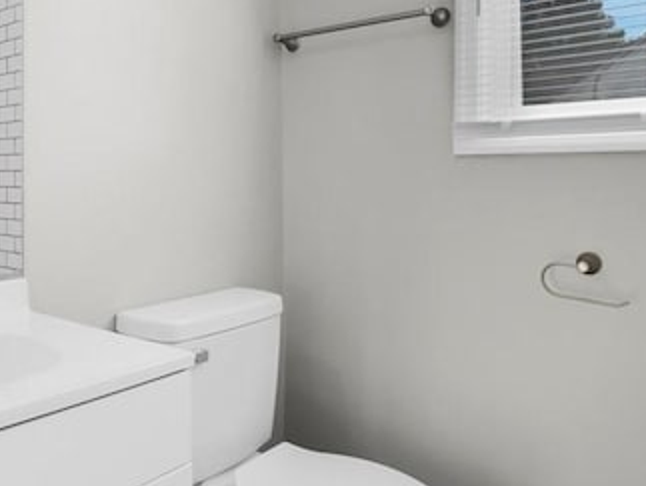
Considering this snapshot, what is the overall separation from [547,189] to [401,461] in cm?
83

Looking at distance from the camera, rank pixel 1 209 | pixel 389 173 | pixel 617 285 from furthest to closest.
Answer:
pixel 389 173 > pixel 617 285 > pixel 1 209

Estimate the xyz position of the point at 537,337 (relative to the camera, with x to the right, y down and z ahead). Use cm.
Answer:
(50, 22, 164)

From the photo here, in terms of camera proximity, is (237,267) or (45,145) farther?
(237,267)

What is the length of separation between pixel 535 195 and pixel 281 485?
88 centimetres

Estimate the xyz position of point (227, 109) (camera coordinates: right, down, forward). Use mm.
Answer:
(-271, -377, 1807)

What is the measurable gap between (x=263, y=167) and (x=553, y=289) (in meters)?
0.86

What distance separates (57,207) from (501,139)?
3.42 ft

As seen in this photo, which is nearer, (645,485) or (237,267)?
(645,485)

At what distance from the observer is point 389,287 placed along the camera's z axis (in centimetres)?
186

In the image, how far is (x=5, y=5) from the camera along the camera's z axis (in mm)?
1217

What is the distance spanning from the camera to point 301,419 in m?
2.07

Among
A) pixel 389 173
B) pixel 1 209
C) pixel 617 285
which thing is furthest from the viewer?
pixel 389 173

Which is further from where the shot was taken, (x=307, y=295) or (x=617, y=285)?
(x=307, y=295)

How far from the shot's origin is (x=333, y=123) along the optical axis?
1.91 m

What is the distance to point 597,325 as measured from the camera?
1.57 meters

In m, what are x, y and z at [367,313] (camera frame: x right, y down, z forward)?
(0.12, 0.19, 1.90)

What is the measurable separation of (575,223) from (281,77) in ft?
3.10

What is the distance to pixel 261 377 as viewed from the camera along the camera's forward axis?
167cm

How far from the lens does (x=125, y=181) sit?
1520 mm

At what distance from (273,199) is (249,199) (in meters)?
0.11

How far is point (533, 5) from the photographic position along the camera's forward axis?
1612 millimetres

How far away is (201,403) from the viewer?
1.50 m
